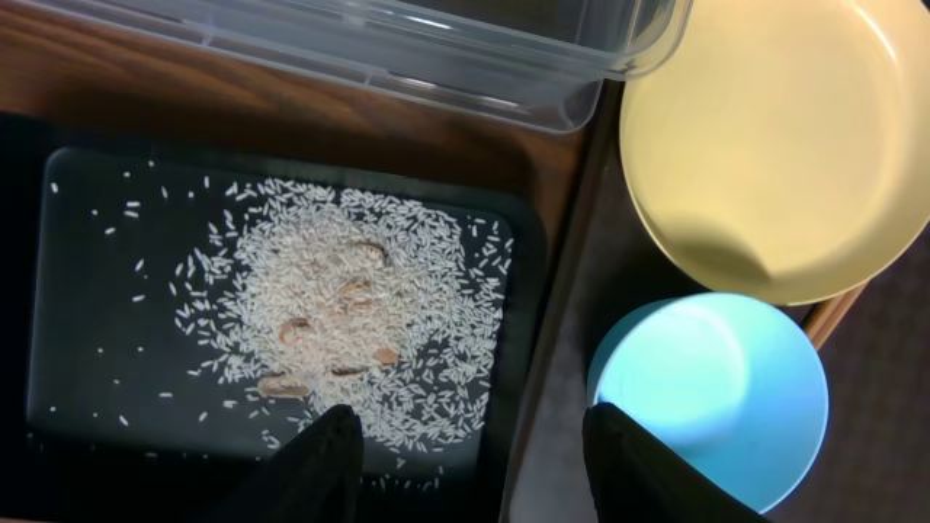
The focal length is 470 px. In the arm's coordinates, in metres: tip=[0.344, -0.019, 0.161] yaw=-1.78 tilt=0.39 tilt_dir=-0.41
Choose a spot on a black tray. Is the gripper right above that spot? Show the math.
Black tray: at (85, 481)
Where the gripper would land: (442, 301)
Error right in the picture ~ -0.193 m
Error up in the picture ~ -0.098 m
Picture right, in the arm's axes = (cos(yaw), sin(yaw)) = (cos(-1.78), sin(-1.78)) = (-0.208, -0.978)
Picture up, in the arm's axes = (-sin(yaw), cos(yaw)) = (0.978, -0.208)
Move = error right * picture right + error up * picture up = -0.193 * (-0.208, -0.978) + (-0.098) * (0.978, -0.208) = (-0.056, 0.209) m
New position = tip + move = (0.344, -0.019) + (-0.056, 0.209) = (0.288, 0.190) m
Length of the move = sqrt((-0.056)**2 + 0.209**2) = 0.216 m
Lined up (within 0.02 m)? 0.216 >= 0.02, so no
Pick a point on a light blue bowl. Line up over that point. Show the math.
Light blue bowl: at (705, 365)
Where the gripper would land: (442, 301)
Error right in the picture ~ 0.152 m
Error up in the picture ~ -0.037 m
Picture right, in the arm's axes = (cos(yaw), sin(yaw)) = (cos(-1.78), sin(-1.78)) = (-0.208, -0.978)
Picture up, in the arm's axes = (-sin(yaw), cos(yaw)) = (0.978, -0.208)
Move = error right * picture right + error up * picture up = 0.152 * (-0.208, -0.978) + (-0.037) * (0.978, -0.208) = (-0.068, -0.141) m
New position = tip + move = (0.344, -0.019) + (-0.068, -0.141) = (0.276, -0.160) m
Length of the move = sqrt((-0.068)**2 + (-0.141)**2) = 0.157 m
Already lined up (within 0.02 m)? 0.157 >= 0.02, so no
